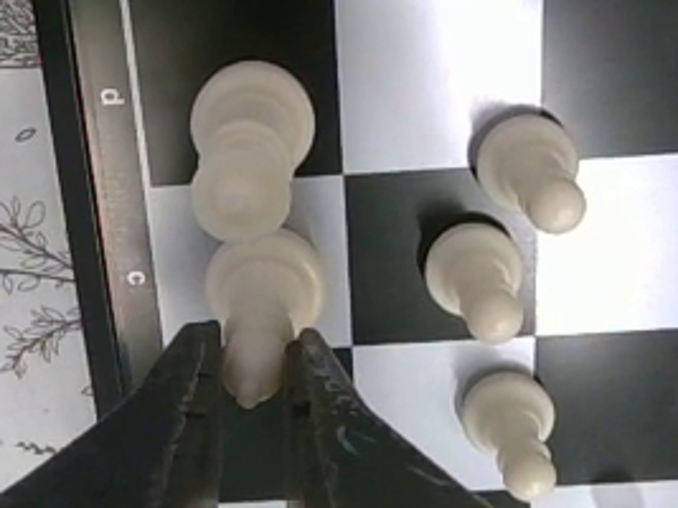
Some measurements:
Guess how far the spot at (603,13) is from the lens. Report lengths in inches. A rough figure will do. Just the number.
6
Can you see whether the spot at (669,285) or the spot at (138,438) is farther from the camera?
spot at (669,285)
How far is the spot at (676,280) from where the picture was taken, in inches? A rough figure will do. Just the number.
7
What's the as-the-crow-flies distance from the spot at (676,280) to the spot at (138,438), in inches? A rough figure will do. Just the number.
4
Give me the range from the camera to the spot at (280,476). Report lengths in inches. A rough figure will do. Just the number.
7
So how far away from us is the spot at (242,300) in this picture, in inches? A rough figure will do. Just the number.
6
